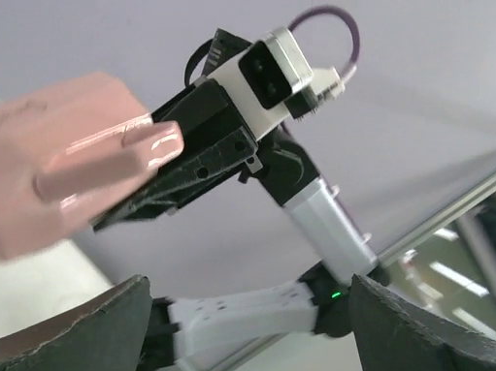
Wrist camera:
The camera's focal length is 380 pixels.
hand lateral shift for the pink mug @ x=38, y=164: 10.0 cm left
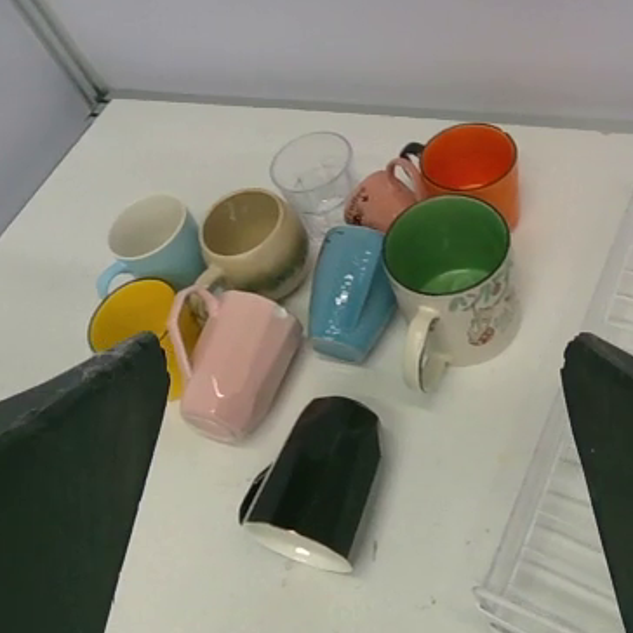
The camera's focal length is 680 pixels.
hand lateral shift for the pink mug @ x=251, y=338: 9.9 cm left
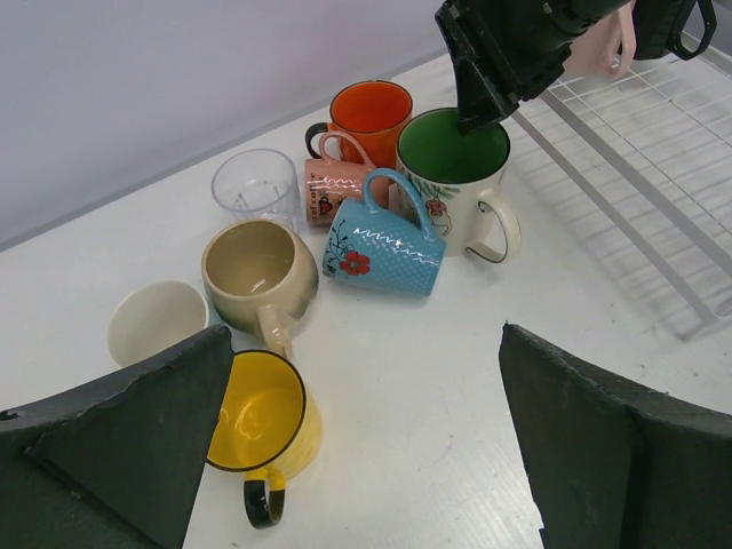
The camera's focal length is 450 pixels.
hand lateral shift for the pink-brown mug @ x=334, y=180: 3.6 cm left
